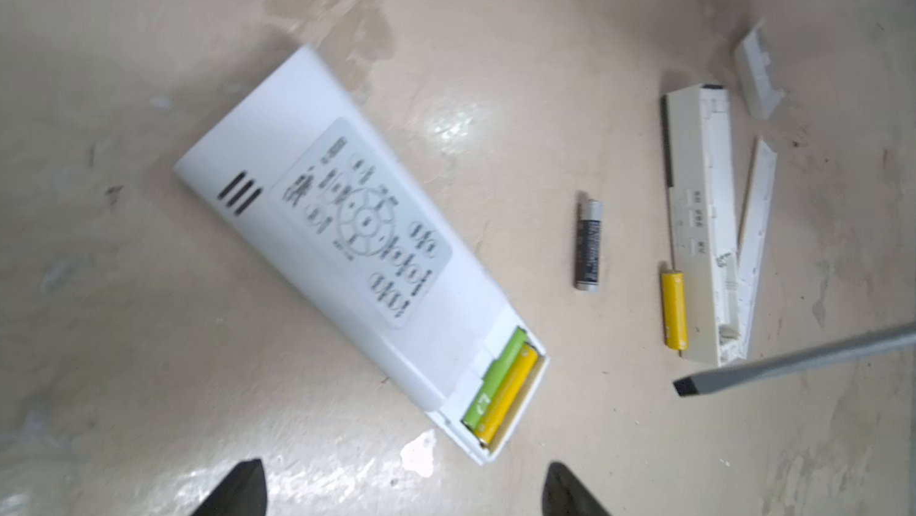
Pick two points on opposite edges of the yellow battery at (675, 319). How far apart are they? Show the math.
Real size ≈ 4.4 cm
Edges: (672, 271), (677, 350)
Size in the image = sqrt((677 - 672)^2 + (350 - 271)^2) = 79 px
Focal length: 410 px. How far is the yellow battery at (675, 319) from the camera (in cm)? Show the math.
Distance = focal length * real size / size in the image = 410 * 4.4 / 79 = 22.8 cm
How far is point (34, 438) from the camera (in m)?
0.108
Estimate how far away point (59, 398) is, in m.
0.111
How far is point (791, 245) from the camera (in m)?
0.337
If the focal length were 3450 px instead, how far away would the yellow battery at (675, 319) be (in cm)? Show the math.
Distance = focal length * real size / size in the image = 3450 * 4.4 / 79 = 192.2 cm
